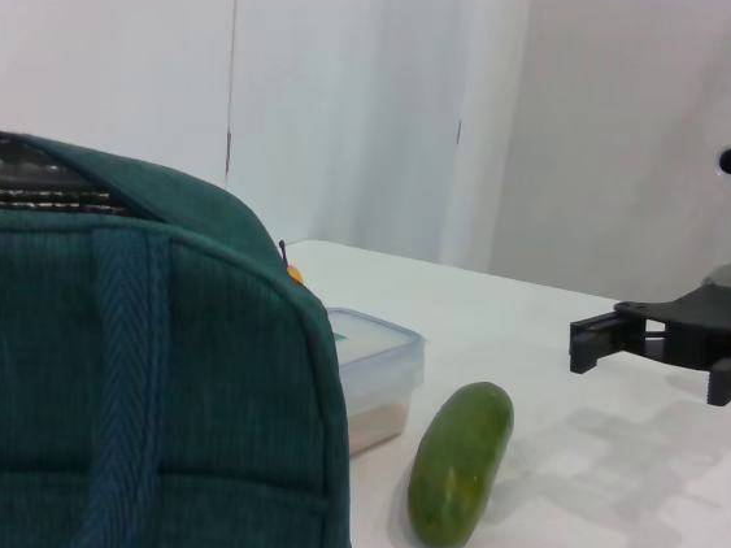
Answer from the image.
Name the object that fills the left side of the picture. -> It looks like a dark teal fabric bag.
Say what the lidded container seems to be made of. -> It seems to be made of translucent plastic.
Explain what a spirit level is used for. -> A spirit level is used to check whether a surface is perfectly horizontal or vertical.
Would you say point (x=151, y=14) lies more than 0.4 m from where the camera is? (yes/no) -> yes
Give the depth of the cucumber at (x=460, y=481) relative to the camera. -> 0.407 m
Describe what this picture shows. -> A white surface holds a dark teal fabric bag, a clear lidded container and a green cucumber-like object, with a black gripper-like device at the right and pale walls behind.
